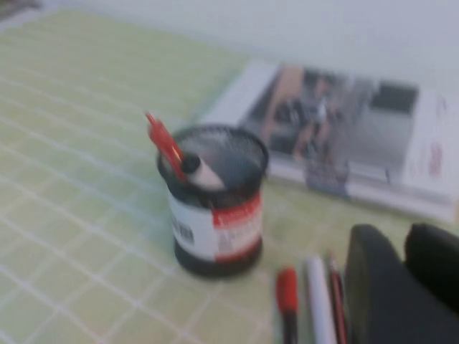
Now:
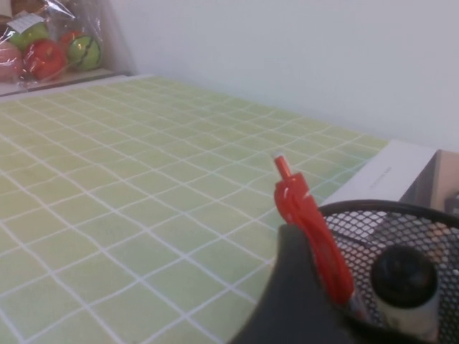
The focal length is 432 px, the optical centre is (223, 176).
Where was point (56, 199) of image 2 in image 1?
[12, 145]
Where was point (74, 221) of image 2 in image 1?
[31, 159]
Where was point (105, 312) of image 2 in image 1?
[70, 211]
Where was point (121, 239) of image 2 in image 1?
[69, 167]
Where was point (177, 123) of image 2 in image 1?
[92, 65]
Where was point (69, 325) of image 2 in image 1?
[50, 221]
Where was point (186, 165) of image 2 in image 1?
[105, 104]
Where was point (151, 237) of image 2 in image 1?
[89, 162]
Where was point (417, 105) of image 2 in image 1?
[274, 34]
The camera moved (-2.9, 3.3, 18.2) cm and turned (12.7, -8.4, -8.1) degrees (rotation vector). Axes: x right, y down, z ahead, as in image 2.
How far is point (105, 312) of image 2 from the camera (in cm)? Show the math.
In image 1: (70, 211)
Lens distortion: small
With the camera's turn undone = (70, 211) rotated by (-12.7, 8.4, 8.1) degrees = (124, 289)
Disparity in y = 289 - 312 = -23 px
Pixels from centre = 289 - 176 = 113 px
Depth = (focal length · move down - pixels from centre · move ahead) / disparity = (432 · 3.3 - 113 · 18.2) / (-23) = (1425.6 - 2056.6) / (-23) = -631 / (-23) = 27.4 cm
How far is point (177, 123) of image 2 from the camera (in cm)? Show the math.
In image 1: (92, 65)
Lens distortion: small
With the camera's turn undone = (92, 65) rotated by (-12.7, 8.4, 8.1) degrees = (171, 153)
Disparity in y = 153 - 123 = 30 px
Pixels from centre = 153 - 176 = -23 px
Depth = (focal length · move down - pixels from centre · move ahead) / disparity = (432 · 3.3 - (-23) · 18.2) / 30 = (1425.6 - (-418.6)) / 30 = 1844.2 / 30 = 61.5 cm
